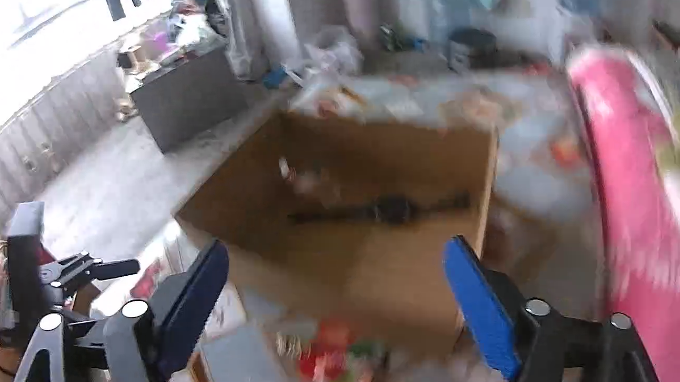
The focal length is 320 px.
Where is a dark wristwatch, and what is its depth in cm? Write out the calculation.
Location: (382, 209)
Edges: (290, 214), (470, 207)
Size in the image = √((470 - 290)² + (214 - 207)²) = 180 px
Physical size ≈ 23.2 cm
Depth = focal length × physical size / size in the image = 320 × 23.2 / 180 = 41.2 cm
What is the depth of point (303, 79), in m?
1.708
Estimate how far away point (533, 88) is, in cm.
54.1
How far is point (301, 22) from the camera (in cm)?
179.6
